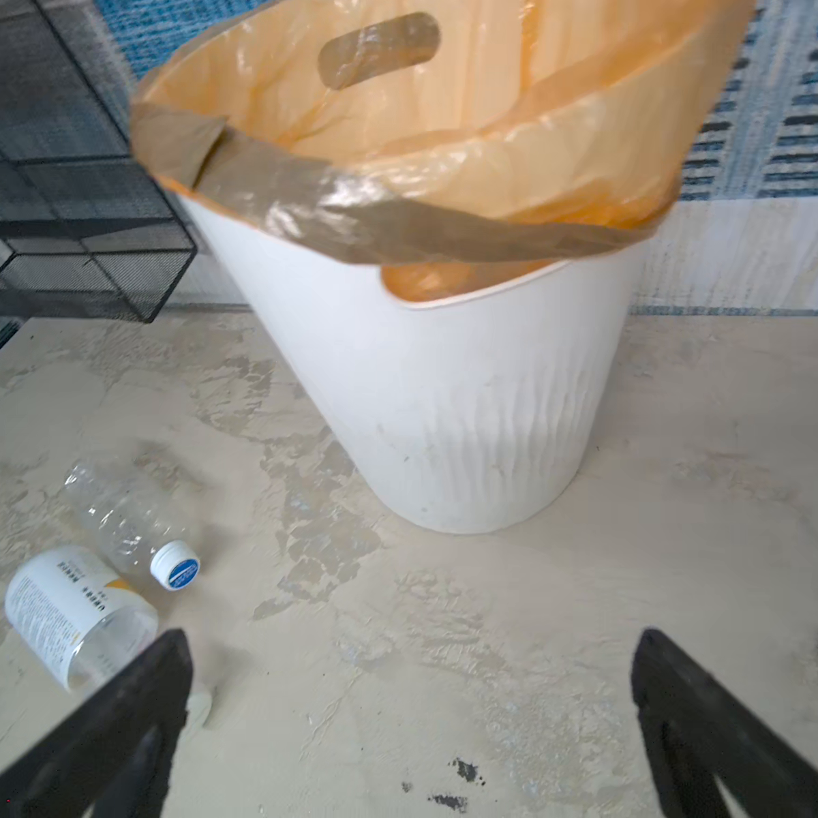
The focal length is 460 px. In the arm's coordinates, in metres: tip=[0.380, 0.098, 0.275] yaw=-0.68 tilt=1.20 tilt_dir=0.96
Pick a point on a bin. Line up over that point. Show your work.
Bin: pixel (461, 395)
Where the gripper would land: (492, 789)
Error right in the picture ~ 0.010 m (measured in the arm's xy plane; from this camera angle, the point appears left of the landing spot)
Error up in the picture ~ 0.130 m
Picture right, in the arm's axes = (cos(yaw), sin(yaw)) = (cos(-0.68), sin(-0.68)) = (0.778, -0.629)
Picture up, in the arm's axes = (-sin(yaw), cos(yaw)) = (0.629, 0.778)
Move = error right * picture right + error up * picture up = 0.010 * (0.778, -0.629) + 0.130 * (0.629, 0.778) = (0.090, 0.095) m
New position = tip + move = (0.380, 0.098) + (0.090, 0.095) = (0.470, 0.193) m
Distance to move = sqrt(0.090**2 + 0.095**2) = 0.131 m
Lined up before moving (within 0.02 m)? 0.131 >= 0.02, so no
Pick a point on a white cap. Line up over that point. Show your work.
White cap: pixel (176, 565)
Where the gripper would land: (492, 789)
Error right in the picture ~ -0.234 m
Error up in the picture ~ 0.129 m
Picture right, in the arm's axes = (cos(yaw), sin(yaw)) = (cos(-0.68), sin(-0.68)) = (0.778, -0.629)
Picture up, in the arm's axes = (-sin(yaw), cos(yaw)) = (0.629, 0.778)
Move = error right * picture right + error up * picture up = -0.234 * (0.778, -0.629) + 0.129 * (0.629, 0.778) = (-0.101, 0.248) m
New position = tip + move = (0.380, 0.098) + (-0.101, 0.248) = (0.279, 0.346) m
Distance to move = sqrt((-0.101)**2 + 0.248**2) = 0.268 m
Lined up before moving (within 0.02 m)? 0.268 >= 0.02, so no
